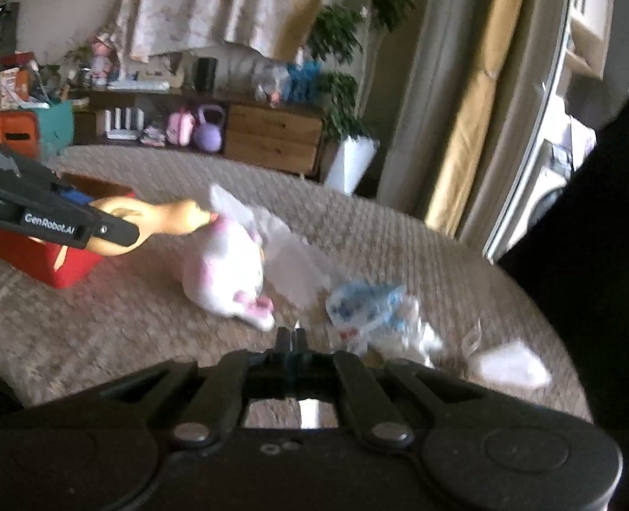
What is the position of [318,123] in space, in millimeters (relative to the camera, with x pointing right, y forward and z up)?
(26, 1678, 695)

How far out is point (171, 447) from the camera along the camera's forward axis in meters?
0.050

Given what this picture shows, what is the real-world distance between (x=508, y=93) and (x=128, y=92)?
2057 mm

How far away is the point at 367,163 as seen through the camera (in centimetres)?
187.4

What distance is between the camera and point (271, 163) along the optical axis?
5.903ft

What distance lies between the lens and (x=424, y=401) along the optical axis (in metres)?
0.068

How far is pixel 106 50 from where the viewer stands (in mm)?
1547

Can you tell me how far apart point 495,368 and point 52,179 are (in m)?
0.506

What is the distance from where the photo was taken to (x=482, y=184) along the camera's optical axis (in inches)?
59.38

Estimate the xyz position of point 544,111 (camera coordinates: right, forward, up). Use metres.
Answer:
(1.068, 1.175, 0.653)

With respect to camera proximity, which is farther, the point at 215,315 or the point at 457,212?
the point at 457,212

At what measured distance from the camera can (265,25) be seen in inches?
60.54

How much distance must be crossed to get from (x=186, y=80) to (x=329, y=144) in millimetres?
990

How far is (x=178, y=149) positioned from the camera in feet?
5.745

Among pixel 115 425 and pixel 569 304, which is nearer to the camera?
pixel 115 425

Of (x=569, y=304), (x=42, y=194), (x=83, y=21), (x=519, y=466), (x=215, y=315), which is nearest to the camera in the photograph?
(x=519, y=466)

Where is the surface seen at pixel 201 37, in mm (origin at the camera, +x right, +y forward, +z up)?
(-631, 1569, 1264)

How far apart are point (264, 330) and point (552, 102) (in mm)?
1641

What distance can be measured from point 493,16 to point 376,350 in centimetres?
161.1

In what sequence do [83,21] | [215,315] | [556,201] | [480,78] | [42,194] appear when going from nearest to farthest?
[42,194], [215,315], [556,201], [480,78], [83,21]

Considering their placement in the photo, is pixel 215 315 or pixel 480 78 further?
pixel 480 78

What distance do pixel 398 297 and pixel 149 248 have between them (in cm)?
35.1

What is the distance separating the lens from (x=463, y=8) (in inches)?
48.16
